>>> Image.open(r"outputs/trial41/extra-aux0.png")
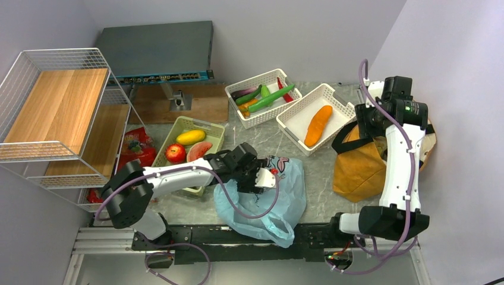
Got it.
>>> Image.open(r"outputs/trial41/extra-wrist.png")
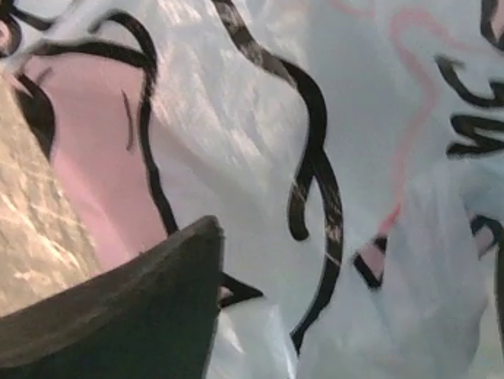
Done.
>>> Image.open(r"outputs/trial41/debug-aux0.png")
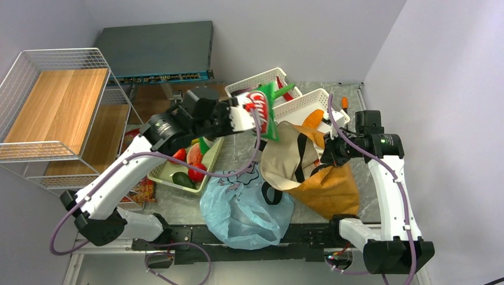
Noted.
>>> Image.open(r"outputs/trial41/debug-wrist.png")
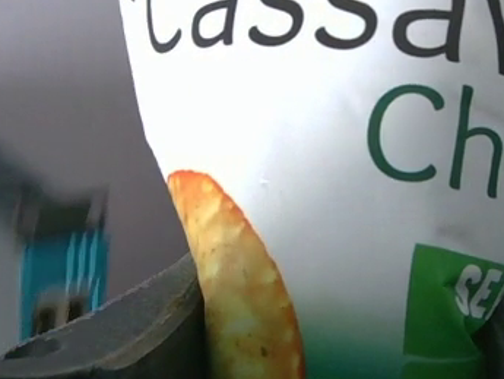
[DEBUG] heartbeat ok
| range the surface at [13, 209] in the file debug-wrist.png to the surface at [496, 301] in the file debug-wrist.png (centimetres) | 29 |
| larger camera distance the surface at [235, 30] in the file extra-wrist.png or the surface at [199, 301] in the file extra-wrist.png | surface at [235, 30] in the file extra-wrist.png |
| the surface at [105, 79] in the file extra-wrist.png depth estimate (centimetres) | 17 |
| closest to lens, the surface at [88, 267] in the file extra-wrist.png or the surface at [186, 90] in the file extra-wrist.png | surface at [186, 90] in the file extra-wrist.png |
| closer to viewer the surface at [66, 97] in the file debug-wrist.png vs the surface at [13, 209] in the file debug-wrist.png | surface at [13, 209] in the file debug-wrist.png |
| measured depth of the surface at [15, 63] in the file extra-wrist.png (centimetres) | 18 |
